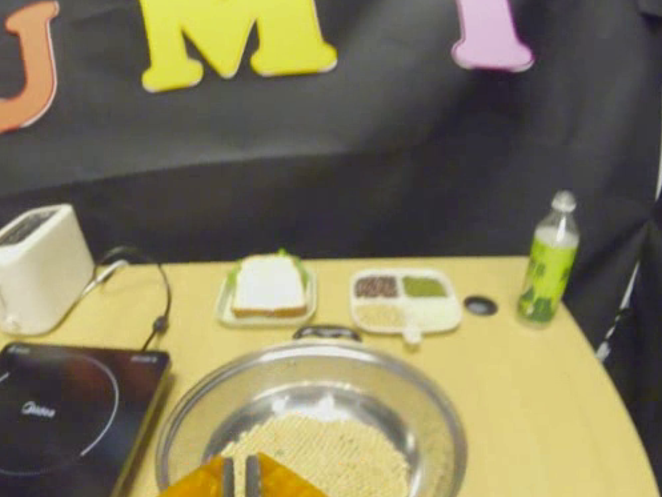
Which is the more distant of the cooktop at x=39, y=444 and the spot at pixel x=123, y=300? The spot at pixel x=123, y=300, by depth.
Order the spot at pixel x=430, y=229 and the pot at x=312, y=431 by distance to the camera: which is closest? The pot at x=312, y=431 is in front.
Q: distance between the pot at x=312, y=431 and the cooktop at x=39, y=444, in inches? Roughly 11.8 inches in a straight line.
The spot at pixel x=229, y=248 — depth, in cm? About 88.8 centimetres.
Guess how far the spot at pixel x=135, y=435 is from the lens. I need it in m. About 0.361 metres from the camera.
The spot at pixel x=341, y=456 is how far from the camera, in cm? Estimated at 38.7 centimetres.
